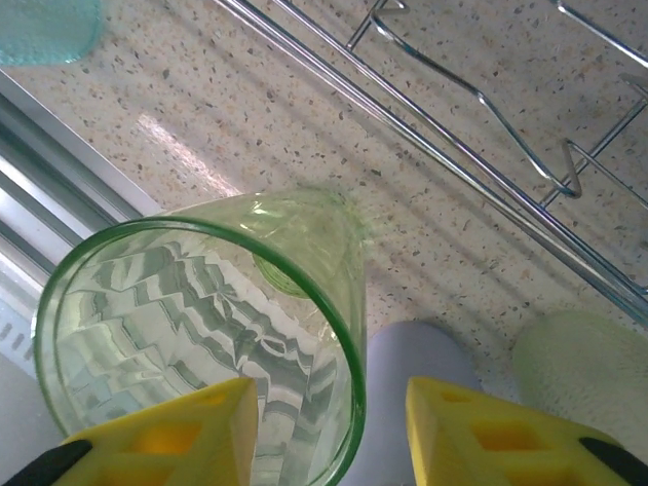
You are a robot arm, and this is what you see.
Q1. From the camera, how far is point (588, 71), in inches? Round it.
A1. Roughly 7 in from the viewpoint.

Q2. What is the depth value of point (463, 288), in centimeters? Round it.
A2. Around 22 cm.

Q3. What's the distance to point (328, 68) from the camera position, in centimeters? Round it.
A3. 20 cm, roughly.

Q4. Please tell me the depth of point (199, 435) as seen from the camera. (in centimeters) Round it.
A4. Approximately 6 cm.

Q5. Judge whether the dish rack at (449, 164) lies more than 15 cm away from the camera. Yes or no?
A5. Yes

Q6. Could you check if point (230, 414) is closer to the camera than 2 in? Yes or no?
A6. No

